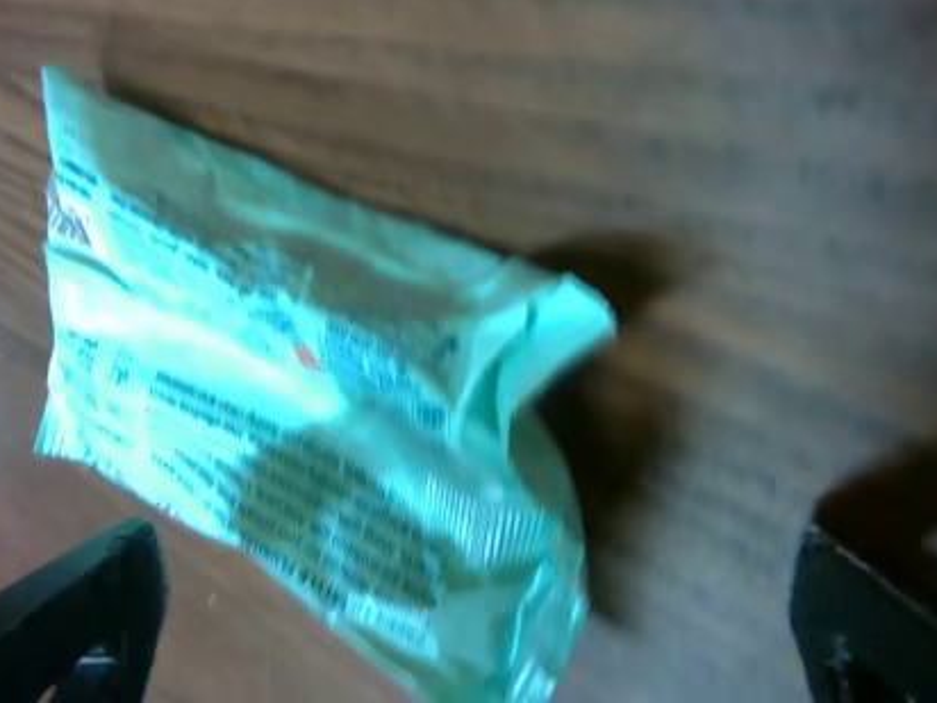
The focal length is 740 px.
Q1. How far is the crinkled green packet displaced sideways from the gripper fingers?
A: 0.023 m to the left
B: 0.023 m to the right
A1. A

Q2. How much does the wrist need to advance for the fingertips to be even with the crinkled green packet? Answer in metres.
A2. 0.015 m

